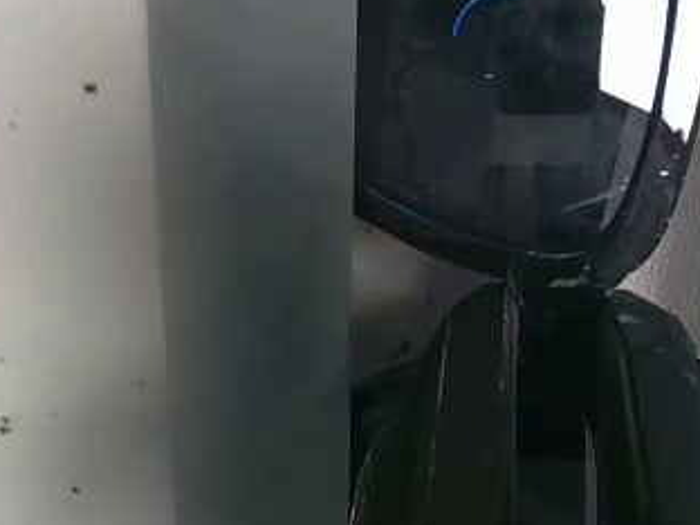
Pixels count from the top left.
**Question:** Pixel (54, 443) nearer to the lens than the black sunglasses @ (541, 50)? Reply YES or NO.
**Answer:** NO

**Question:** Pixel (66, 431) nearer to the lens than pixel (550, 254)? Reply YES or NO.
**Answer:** NO

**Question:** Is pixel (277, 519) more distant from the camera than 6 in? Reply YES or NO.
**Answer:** NO

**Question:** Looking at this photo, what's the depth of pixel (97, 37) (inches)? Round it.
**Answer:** 5 in

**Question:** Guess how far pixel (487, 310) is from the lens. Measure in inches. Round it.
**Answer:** 4 in

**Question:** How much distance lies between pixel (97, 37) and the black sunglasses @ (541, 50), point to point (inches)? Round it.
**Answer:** 2 in

